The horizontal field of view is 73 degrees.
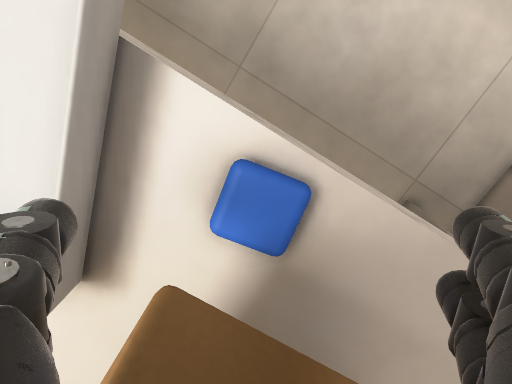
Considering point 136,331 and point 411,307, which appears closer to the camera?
point 136,331

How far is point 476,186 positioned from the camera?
39.94 inches

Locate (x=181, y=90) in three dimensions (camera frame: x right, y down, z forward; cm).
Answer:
(-5.0, -6.8, 23.3)

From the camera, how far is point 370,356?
292 millimetres

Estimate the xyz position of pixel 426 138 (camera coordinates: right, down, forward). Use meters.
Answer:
(0.481, -0.151, 0.977)

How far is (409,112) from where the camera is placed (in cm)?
95.8

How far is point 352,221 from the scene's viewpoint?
25.7 cm

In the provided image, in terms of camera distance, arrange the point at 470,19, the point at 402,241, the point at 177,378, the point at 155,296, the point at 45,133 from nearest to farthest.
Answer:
the point at 177,378, the point at 155,296, the point at 45,133, the point at 402,241, the point at 470,19

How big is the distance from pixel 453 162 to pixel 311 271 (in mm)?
907

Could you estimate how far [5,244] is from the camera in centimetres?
10.4

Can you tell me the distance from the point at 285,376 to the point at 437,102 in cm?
97.7

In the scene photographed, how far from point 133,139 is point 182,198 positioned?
0.176ft

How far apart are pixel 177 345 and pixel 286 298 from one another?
0.477ft

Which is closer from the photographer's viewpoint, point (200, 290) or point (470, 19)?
point (200, 290)

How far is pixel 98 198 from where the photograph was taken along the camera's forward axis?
25.7cm

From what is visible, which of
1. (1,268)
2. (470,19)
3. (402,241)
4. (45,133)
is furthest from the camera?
(470,19)

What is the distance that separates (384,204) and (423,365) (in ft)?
0.499

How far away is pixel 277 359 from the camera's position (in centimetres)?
17.4

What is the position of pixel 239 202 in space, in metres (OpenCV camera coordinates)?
(-0.011, 0.007, 0.236)

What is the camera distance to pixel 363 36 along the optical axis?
2.966 ft

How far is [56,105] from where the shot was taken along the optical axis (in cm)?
23.4

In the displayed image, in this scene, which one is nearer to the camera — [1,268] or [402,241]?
[1,268]

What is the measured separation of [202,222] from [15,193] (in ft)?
0.451
